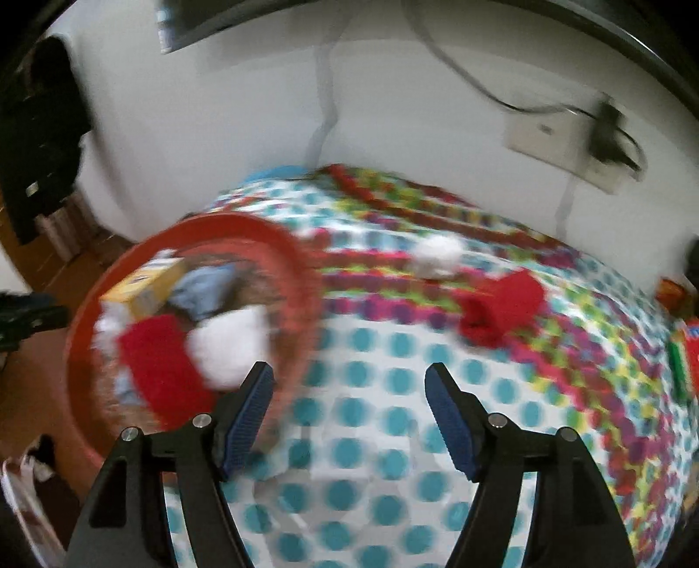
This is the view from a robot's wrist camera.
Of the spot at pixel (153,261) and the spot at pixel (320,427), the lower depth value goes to the spot at pixel (320,427).
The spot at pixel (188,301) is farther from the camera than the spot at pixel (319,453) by 51 mm.
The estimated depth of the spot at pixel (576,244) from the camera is 290 mm.
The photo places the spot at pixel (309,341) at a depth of 192 mm.
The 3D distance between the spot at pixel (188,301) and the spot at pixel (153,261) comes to 83 mm.
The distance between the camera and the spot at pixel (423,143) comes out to 316 mm.
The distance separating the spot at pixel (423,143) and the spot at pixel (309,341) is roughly 302 mm.
